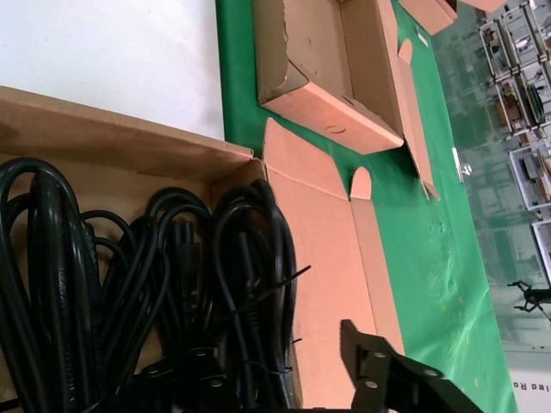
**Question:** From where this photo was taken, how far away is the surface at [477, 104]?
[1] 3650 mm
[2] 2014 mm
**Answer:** [1]

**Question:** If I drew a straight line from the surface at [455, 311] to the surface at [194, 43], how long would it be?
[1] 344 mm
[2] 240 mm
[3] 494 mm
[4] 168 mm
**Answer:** [3]

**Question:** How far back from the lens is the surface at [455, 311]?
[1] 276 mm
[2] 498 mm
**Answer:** [2]

